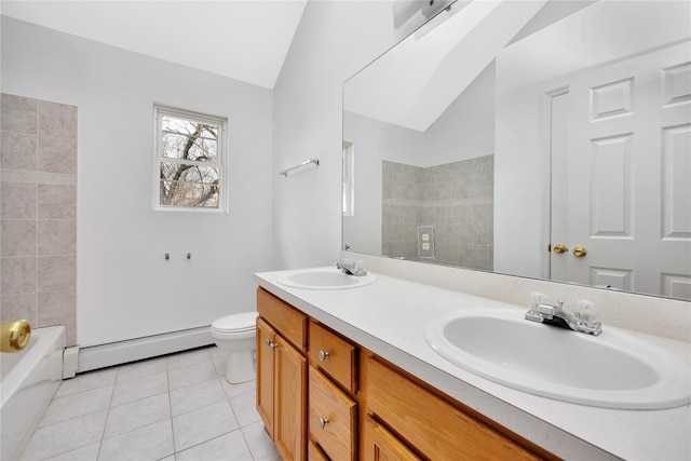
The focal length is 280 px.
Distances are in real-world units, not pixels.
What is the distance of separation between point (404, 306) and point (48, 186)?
2.58 metres

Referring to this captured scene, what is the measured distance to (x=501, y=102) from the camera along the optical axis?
3.38ft

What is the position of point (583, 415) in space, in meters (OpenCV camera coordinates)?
(0.33, 0.26, 0.40)

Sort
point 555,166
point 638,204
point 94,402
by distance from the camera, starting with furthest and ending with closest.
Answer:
point 94,402
point 555,166
point 638,204

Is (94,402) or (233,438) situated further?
(94,402)

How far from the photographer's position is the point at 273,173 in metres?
2.90

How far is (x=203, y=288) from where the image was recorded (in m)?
2.60

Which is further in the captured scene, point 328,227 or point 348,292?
point 328,227

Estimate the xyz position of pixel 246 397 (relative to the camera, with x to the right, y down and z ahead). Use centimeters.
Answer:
(-65, 110, 187)

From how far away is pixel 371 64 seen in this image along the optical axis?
1.65m

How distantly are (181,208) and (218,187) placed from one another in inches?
15.2

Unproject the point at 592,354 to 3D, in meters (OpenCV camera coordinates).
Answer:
(0.57, 0.29, 0.66)

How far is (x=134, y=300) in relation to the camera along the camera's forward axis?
7.57ft

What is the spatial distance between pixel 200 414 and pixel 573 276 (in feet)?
6.59

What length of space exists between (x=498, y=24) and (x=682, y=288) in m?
0.99

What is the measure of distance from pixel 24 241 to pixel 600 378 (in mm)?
3069

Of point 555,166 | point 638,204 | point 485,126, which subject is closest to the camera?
point 638,204

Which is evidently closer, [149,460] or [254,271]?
[149,460]

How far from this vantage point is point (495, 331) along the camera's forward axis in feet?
2.66

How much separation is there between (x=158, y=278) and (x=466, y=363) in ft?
8.56

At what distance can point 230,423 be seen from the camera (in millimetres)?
1623

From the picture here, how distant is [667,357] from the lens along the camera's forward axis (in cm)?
54

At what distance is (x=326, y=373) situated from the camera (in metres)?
0.90
